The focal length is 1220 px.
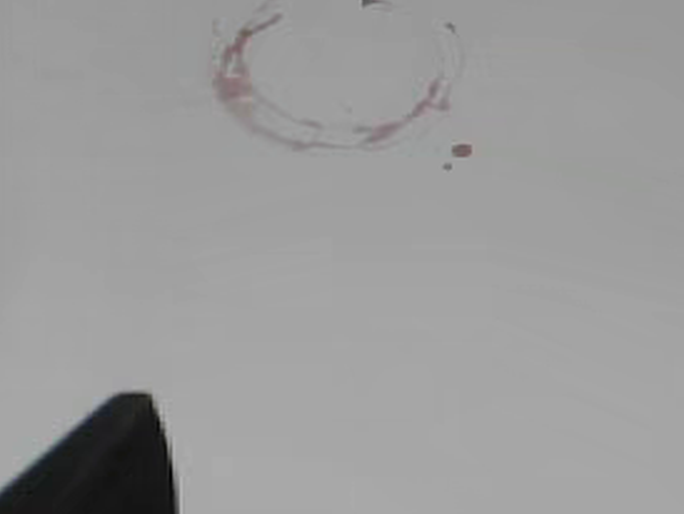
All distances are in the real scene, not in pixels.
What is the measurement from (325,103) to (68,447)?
34.2 cm

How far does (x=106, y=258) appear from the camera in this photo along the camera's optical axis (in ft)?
1.320

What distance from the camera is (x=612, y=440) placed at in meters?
0.356

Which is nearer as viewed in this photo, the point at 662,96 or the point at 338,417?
the point at 338,417

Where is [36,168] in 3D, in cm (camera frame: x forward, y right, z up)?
(42.6, -10.1, 3.0)

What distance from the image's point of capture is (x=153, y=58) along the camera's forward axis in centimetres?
45.7

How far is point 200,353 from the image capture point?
38.0 centimetres

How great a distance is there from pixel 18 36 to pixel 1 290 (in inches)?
4.53

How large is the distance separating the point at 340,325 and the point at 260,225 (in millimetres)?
48

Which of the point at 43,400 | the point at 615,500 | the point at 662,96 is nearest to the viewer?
the point at 615,500

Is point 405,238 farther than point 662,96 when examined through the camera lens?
No

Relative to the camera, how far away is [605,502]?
345 millimetres

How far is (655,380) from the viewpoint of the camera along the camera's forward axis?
0.368 m

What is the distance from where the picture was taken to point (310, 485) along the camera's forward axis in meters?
0.352

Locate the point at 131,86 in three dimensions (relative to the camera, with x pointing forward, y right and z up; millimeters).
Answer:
(448, -74, 61)

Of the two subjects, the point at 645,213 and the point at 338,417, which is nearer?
the point at 338,417

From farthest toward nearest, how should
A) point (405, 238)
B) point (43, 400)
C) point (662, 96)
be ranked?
1. point (662, 96)
2. point (405, 238)
3. point (43, 400)

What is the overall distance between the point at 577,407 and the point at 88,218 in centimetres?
17.0

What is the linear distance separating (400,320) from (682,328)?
0.089 metres

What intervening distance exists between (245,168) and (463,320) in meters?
0.096

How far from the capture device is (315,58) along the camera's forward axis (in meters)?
0.456

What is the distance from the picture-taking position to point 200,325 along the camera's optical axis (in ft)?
1.265

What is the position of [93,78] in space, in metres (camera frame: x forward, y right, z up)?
(0.451, -0.087, 0.064)
